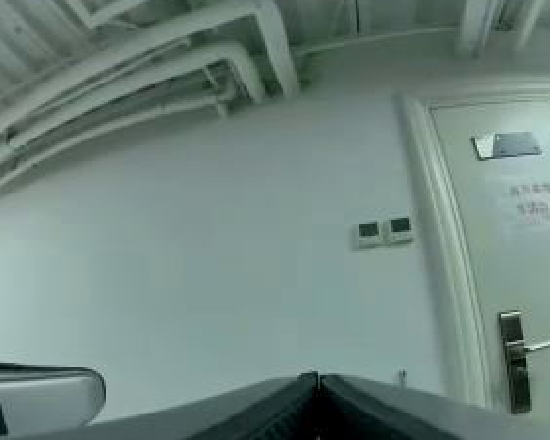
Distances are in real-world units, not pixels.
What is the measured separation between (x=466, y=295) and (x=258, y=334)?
2.434ft

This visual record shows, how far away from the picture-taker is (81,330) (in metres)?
1.280

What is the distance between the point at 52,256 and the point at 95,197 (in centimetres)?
42.9

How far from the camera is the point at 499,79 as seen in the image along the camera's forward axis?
1109mm

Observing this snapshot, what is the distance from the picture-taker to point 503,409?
684 millimetres

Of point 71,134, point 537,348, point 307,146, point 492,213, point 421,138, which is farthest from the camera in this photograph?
point 71,134

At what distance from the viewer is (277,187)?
48.73 inches

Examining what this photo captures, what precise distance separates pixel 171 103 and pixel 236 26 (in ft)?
1.684

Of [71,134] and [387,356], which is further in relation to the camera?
[71,134]

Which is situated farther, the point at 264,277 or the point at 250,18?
the point at 250,18

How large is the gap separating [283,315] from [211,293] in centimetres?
30.9

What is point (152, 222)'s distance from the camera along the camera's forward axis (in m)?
1.377

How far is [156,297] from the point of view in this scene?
1217mm

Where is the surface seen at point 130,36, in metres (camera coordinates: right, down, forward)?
(-0.633, -0.775, 1.114)

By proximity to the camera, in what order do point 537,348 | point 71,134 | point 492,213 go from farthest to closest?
point 71,134, point 492,213, point 537,348

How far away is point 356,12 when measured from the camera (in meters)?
1.345

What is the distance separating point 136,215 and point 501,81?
1900 millimetres

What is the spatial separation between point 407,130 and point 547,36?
1236 millimetres

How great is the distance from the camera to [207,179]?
54.01 inches

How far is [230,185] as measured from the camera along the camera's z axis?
1315 mm

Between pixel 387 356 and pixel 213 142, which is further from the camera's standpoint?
pixel 213 142

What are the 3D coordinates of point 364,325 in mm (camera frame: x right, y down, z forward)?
(295, 355, 932)

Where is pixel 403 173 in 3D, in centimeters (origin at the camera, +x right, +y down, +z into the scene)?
(50.6, -18.6, 109.6)
